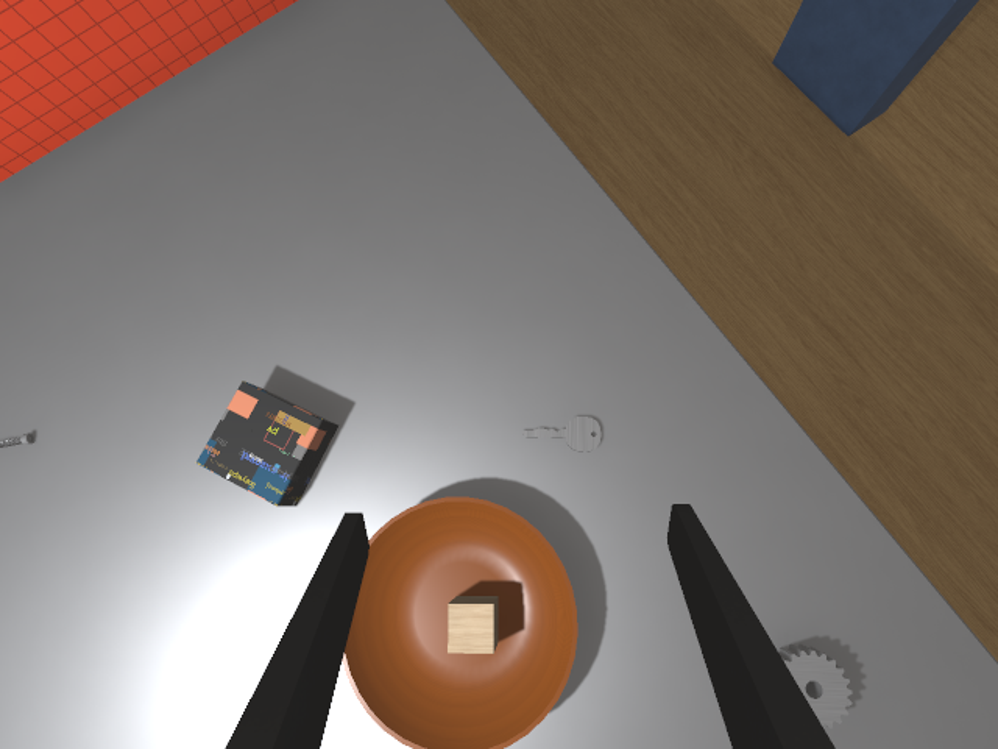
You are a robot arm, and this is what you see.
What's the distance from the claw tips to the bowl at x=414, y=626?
About 28.4 centimeters from the bowl at x=414, y=626.
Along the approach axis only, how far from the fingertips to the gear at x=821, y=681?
Something like 10.0 centimeters.
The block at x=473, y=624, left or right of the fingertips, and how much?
2.2 centimeters left, approximately.
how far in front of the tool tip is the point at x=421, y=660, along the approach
The point at x=421, y=660: 12.8 centimeters.
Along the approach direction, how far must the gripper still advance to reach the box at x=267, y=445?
21.4 centimeters more.
